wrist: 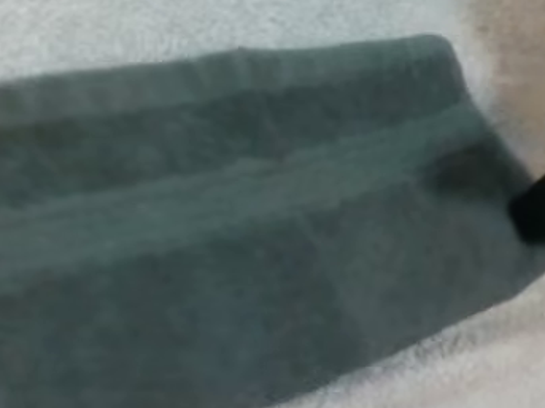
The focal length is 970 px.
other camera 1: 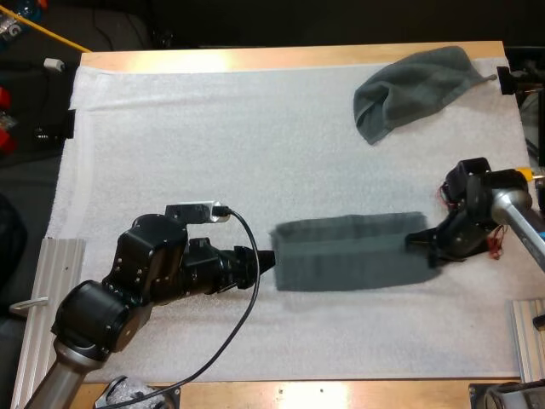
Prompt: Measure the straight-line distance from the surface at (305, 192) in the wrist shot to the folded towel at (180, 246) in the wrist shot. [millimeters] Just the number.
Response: 67

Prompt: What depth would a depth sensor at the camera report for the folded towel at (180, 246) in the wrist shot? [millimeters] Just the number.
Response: 361

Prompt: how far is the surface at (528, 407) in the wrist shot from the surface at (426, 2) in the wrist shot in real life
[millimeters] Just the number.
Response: 206

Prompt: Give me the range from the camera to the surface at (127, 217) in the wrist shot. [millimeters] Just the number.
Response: 353

